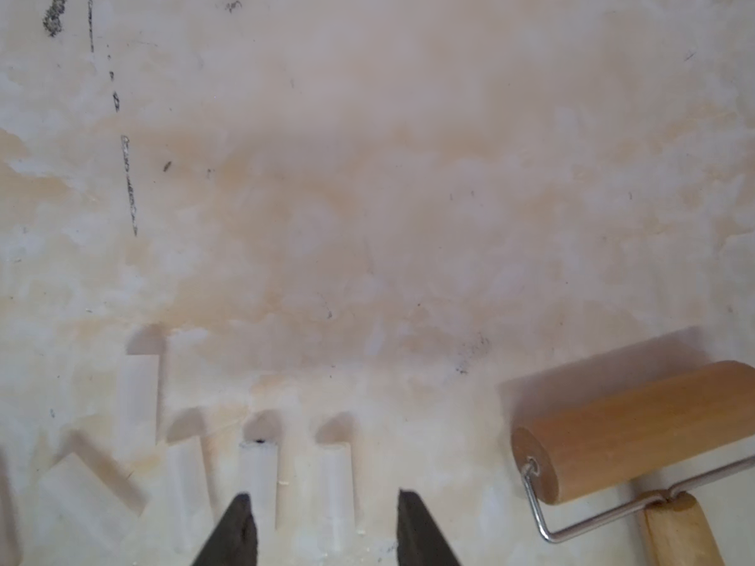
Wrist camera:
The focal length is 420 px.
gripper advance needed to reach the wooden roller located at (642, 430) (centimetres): 6
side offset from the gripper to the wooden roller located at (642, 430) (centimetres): 12 right
